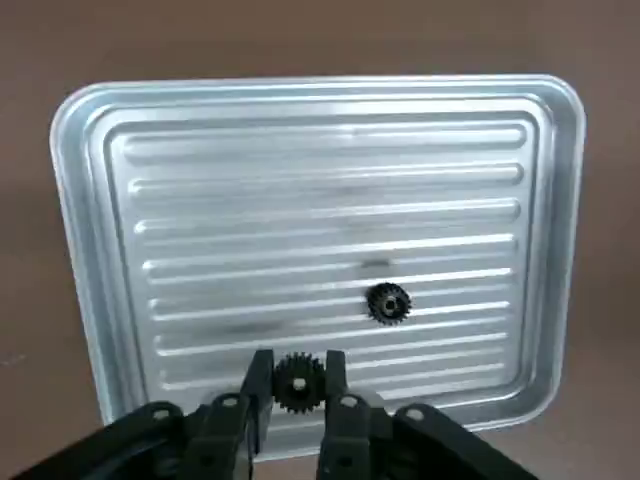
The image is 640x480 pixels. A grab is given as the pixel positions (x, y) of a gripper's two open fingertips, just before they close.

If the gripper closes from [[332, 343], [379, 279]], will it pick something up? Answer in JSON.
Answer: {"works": false, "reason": "slips"}

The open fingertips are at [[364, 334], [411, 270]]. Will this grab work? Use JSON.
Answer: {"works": true}

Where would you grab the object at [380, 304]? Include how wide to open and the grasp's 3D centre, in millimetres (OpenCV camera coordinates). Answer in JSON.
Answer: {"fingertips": [[341, 306], [437, 301]], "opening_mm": 54, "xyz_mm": [38, 32, 214]}

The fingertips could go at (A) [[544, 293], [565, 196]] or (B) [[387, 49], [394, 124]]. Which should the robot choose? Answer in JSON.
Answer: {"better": "B", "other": "too_narrow"}

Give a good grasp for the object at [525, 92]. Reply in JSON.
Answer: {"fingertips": [[348, 127], [350, 48]]}

